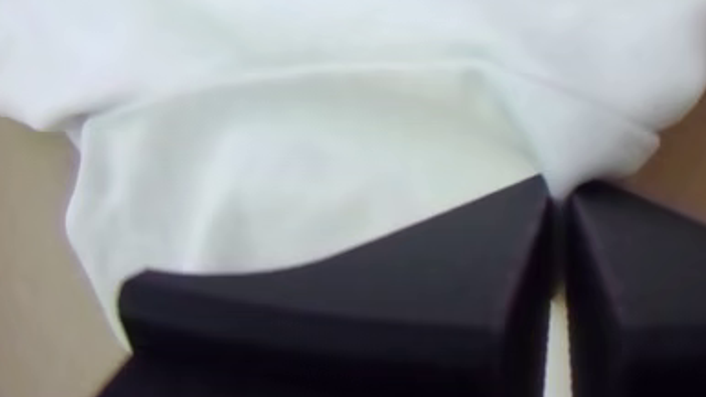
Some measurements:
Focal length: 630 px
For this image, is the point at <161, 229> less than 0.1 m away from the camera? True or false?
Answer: false
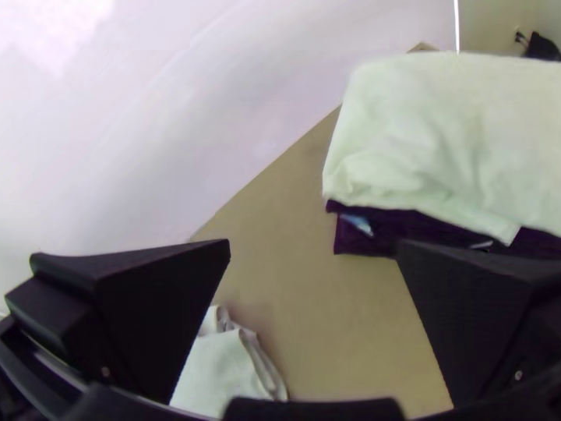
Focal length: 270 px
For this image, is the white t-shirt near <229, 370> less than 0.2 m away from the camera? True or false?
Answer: false
